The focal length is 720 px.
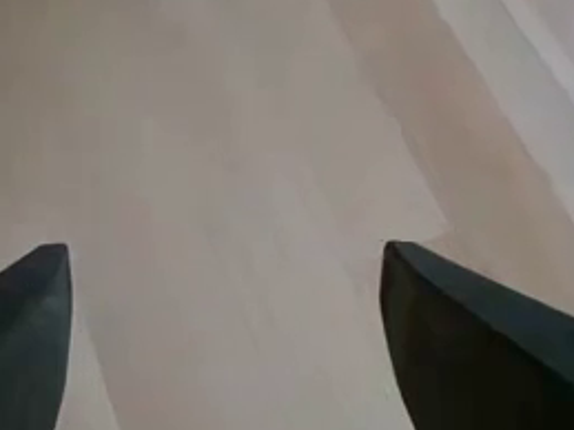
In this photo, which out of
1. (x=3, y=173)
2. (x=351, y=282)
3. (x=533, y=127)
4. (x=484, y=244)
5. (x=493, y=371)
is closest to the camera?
(x=493, y=371)

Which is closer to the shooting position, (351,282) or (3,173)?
(3,173)

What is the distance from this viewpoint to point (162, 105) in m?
0.27

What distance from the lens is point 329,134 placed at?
11.17 inches

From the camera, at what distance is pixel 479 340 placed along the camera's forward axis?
0.277 ft

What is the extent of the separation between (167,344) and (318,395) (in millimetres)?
51

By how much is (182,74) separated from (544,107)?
150 mm

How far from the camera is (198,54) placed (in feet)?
0.93

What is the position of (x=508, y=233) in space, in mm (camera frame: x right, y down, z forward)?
(80, 6, 287)

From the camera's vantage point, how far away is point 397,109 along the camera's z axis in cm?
29.7

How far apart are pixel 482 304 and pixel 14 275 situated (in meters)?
0.06

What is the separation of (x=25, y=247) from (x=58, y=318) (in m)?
0.15

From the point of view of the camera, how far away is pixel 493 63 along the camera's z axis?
1.053 ft

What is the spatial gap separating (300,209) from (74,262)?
83mm

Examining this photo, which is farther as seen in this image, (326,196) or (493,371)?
(326,196)

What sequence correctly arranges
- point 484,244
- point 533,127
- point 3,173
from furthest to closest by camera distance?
point 533,127 → point 484,244 → point 3,173

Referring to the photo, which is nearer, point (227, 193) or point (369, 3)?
point (227, 193)

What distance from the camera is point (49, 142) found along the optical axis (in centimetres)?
25.0

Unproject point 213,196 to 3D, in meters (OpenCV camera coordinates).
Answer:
(-0.027, -0.007, 0.260)

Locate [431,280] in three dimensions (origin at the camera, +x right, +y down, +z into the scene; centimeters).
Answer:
(1.7, 0.8, 9.6)

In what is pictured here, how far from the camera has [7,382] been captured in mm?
73

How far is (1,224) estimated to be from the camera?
0.23 m

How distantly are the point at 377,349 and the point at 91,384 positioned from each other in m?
0.10
